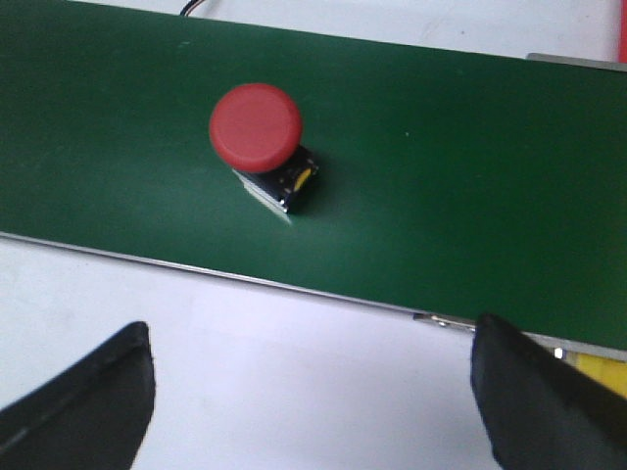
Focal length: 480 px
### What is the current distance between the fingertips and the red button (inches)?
4.4 in

